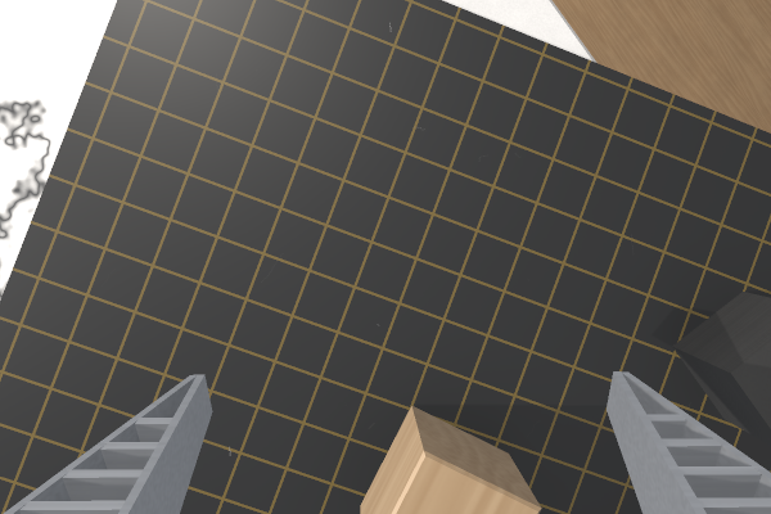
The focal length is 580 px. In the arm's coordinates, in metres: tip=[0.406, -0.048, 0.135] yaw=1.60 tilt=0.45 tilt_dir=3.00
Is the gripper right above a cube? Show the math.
Cube: pixel (446, 474)
Spot straight below the gripper: (388, 318)
Error right in the image ≈ 0.017 m
Error up in the image ≈ -0.044 m
Image right, in the arm's axes = (cos(yaw), sin(yaw)) = (cos(1.60), sin(1.60)) = (-0.029, 1.000)
Image up, in the arm's axes = (-sin(yaw), cos(yaw)) = (-1.000, -0.029)
Move = error right · image right + error up · image up = 0.017 · (-0.029, 1.000) + (-0.044) · (-1.000, -0.029) = (0.044, 0.018) m
Target = tip + move = (0.406, -0.048) + (0.044, 0.018) = (0.450, -0.030) m
Distance to move = √(0.044² + 0.018²) = 0.048 m
Lined up (within 0.02 m)? 0.048 ≥ 0.02, so no
